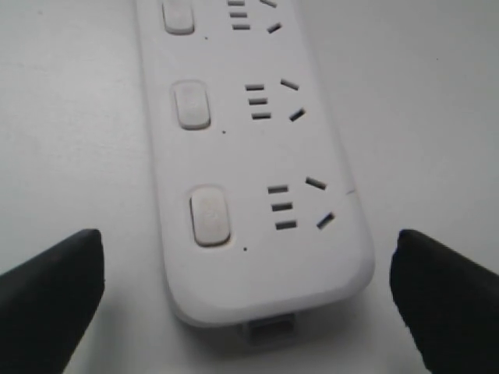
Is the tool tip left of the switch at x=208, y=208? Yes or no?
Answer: No
